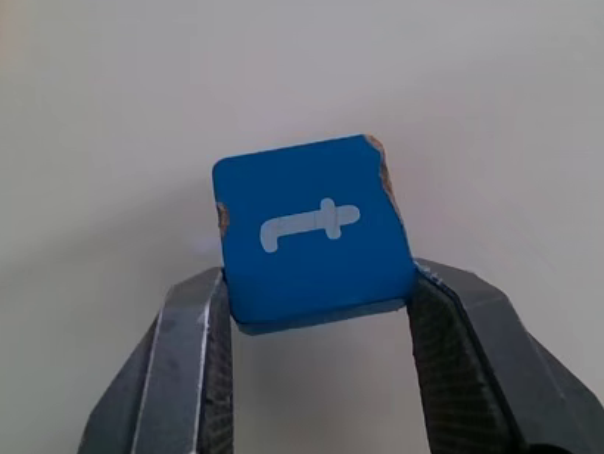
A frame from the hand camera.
1. Distance of the surface at [414, 322] from the lens?
Roughly 3.7 inches from the viewpoint.
2. how far away is the surface at [123, 360] from the camera in this shot
Approximately 4.1 inches.
3. Between the surface at [301, 168] and the surface at [97, 445], which is nearer the lens?
Closer: the surface at [97, 445]
4. Estimate the camera's range to the surface at [420, 382].
I'd estimate 3.6 inches.
5. What's the distance to the surface at [453, 358] from the camera position?
About 2.9 inches.
6. How far off is the surface at [404, 270] from whoever took this picture?
3.7 inches.
